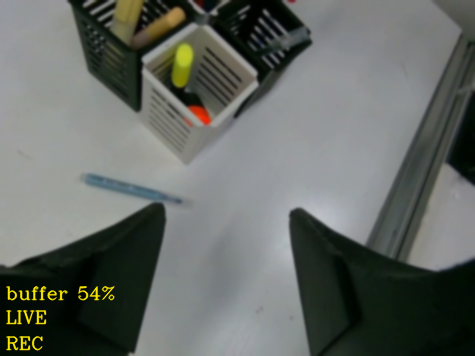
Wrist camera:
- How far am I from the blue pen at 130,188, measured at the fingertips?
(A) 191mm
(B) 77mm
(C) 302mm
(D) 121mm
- A
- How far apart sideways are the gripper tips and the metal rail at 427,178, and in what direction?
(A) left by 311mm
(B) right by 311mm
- B
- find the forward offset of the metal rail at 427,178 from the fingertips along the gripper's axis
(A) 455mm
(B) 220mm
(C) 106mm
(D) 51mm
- B
